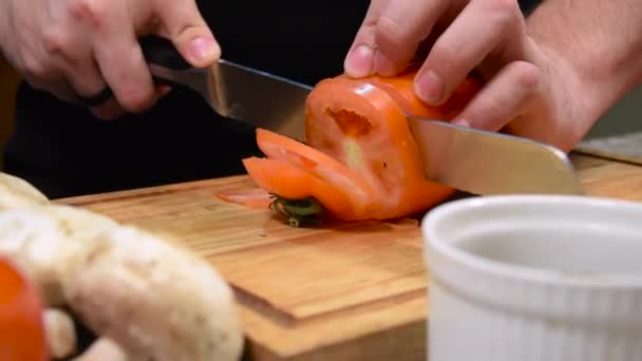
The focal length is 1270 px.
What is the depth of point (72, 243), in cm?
43.1
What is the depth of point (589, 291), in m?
0.39
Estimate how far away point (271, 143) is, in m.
0.60
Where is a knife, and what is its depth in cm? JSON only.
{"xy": [432, 137], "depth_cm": 57.8}
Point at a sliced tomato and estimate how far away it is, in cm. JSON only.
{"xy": [356, 150], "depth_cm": 59.8}
